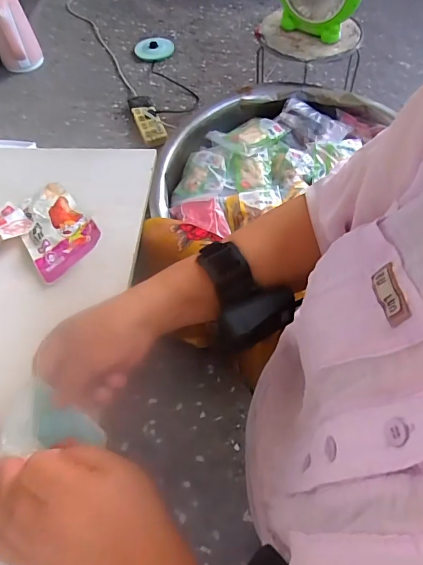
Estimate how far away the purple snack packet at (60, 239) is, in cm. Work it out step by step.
Edges: (29, 200), (81, 259)
Physical size ≈ 9.4 cm
Size in the image = sqrt((81 - 29)^2 + (259 - 200)^2) = 79 px
Focal length ≈ 410 px
Distance from the camera = focal length * physical size / size in the image = 410 * 9.4 / 79 = 48.8 cm
